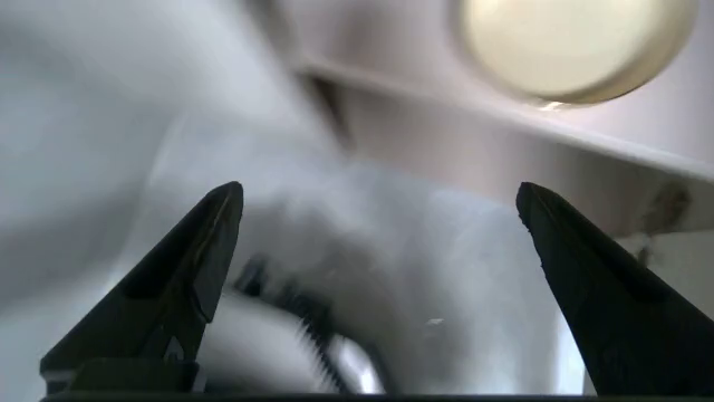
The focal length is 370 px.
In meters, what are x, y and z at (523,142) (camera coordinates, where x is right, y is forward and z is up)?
(0.235, 0.512, 0.081)

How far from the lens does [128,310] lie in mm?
71

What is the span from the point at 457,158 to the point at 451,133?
0.126 ft

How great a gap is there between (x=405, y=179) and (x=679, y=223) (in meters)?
0.392

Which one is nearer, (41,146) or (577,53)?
(577,53)

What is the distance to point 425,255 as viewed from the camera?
63.8 centimetres

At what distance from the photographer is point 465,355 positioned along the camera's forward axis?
60.5 centimetres

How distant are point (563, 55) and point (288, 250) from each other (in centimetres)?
54.3

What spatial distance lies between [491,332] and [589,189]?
0.274 m

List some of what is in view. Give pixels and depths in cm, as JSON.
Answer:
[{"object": "dish", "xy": [563, 45], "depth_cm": 26.3}]

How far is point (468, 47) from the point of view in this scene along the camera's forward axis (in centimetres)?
27.5

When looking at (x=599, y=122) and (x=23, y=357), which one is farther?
(x=23, y=357)

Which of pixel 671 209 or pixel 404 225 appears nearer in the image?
pixel 671 209

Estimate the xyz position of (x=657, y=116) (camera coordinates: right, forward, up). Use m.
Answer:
(0.202, 0.243, 0.056)

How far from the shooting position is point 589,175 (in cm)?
48.9

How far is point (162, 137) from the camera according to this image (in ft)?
2.418

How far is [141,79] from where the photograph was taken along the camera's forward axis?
465 mm

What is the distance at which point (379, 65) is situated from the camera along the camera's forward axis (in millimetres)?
285
